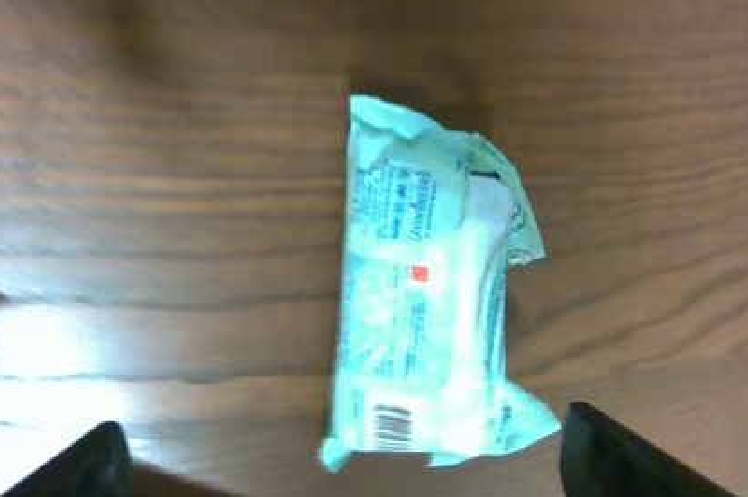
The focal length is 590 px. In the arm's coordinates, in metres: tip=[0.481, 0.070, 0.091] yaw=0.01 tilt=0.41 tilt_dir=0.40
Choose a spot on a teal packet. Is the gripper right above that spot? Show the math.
Teal packet: pixel (440, 222)
Going straight down, the gripper lands at: (214, 282)
Gap right in the picture ≈ 0.060 m
Gap up in the picture ≈ 0.020 m
Picture right, in the arm's axes = (cos(yaw), sin(yaw)) = (cos(0.01), sin(0.01)) = (1.000, 0.010)
Picture up, in the arm's axes = (-sin(yaw), cos(yaw)) = (-0.010, 1.000)
Move = gap right · picture right + gap up · picture up = 0.060 · (1.000, 0.010) + 0.020 · (-0.010, 1.000) = (0.060, 0.021) m
Target = tip + move = (0.481, 0.070) + (0.060, 0.021) = (0.541, 0.091) m
Distance to move = √(0.060² + 0.021²) = 0.064 m
Lined up (within 0.02 m)? 0.064 ≥ 0.02, so no
